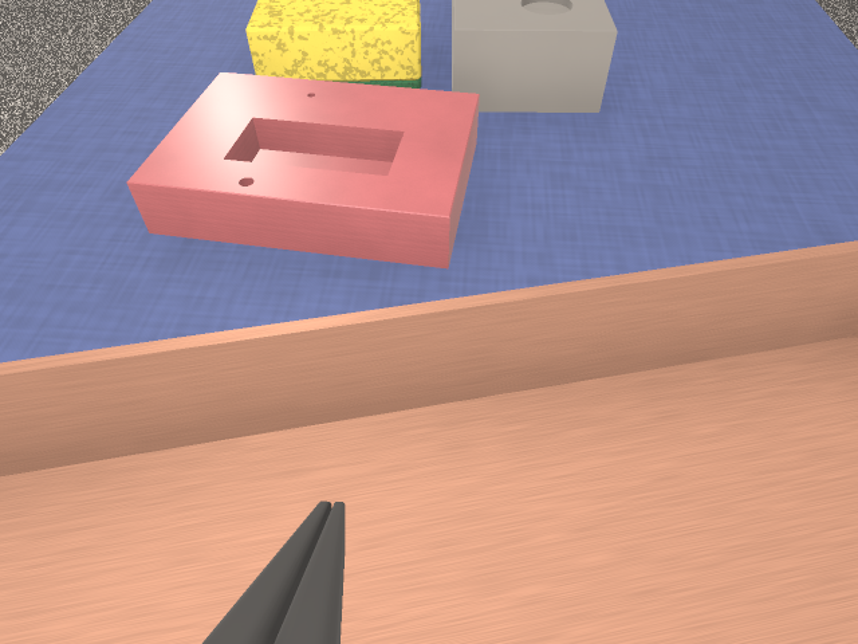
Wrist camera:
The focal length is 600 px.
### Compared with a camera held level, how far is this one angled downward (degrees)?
48 degrees

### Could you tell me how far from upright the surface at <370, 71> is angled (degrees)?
1 degree

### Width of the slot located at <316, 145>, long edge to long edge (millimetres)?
39 millimeters

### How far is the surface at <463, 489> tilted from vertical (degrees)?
90 degrees

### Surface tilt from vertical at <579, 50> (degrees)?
0 degrees

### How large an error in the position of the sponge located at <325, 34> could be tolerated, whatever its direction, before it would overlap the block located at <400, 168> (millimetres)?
35 millimeters

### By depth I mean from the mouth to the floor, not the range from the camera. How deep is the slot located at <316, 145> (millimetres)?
19 millimeters

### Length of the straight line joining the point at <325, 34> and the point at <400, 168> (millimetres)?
141 millimeters

